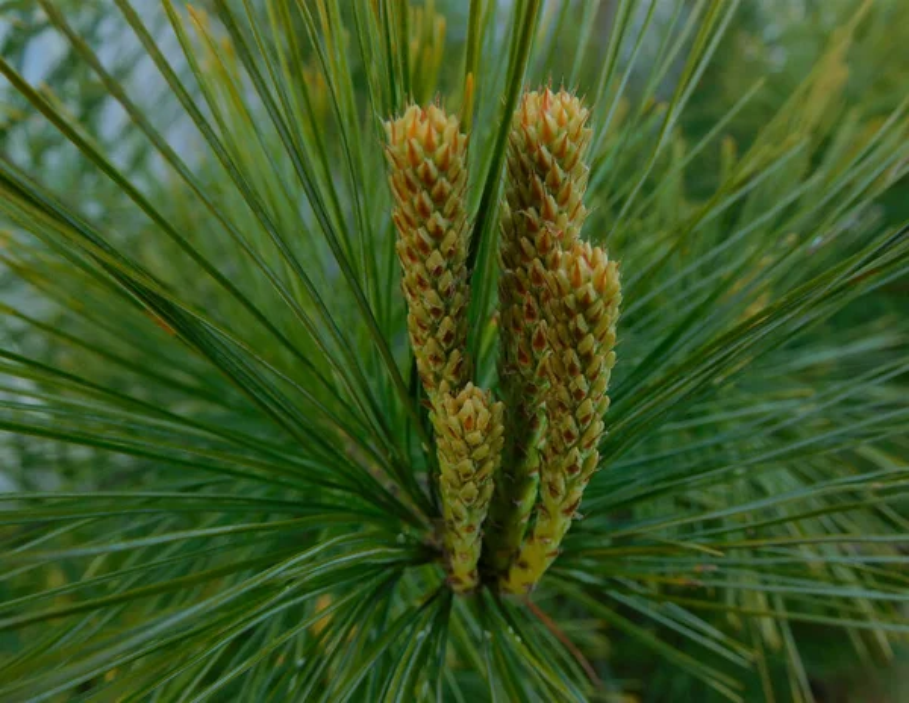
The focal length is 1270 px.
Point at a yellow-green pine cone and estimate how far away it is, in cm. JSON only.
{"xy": [523, 288], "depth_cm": 23.7}
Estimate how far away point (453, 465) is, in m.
0.24
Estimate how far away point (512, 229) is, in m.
0.24
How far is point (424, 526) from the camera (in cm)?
27.8
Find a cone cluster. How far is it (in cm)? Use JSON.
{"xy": [537, 329], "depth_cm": 23.1}
